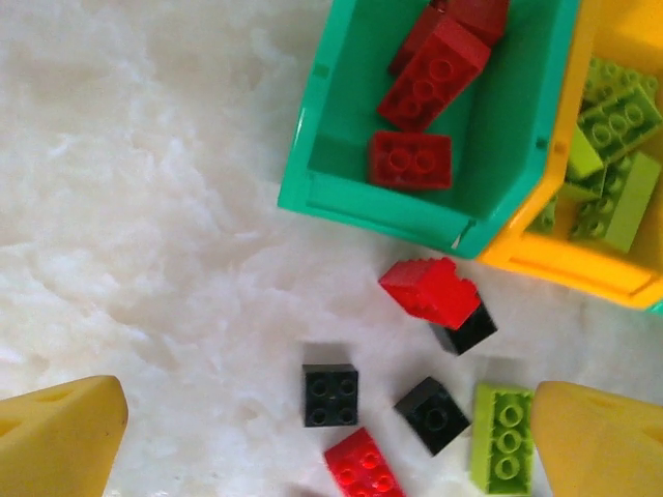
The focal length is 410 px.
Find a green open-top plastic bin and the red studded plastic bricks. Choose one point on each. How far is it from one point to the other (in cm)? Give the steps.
Green open-top plastic bin: pixel (414, 215), depth ~ 22.6 cm
Red studded plastic bricks: pixel (412, 161), depth ~ 24.5 cm
Gap in the image plane ~ 3.5 cm
Depth gap = 24.5 - 22.6 = 1.9 cm
Total distance = sqrt(gap in the image plane**2 + depth gap**2) = sqrt(3.5**2 + 1.9**2) = 4.0 cm
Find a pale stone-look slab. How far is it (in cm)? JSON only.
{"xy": [155, 207], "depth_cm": 24.3}
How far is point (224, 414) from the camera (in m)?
0.244
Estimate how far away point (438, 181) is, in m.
0.246
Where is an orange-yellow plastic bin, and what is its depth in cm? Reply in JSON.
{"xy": [580, 273], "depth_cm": 24.5}
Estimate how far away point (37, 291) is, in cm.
23.0
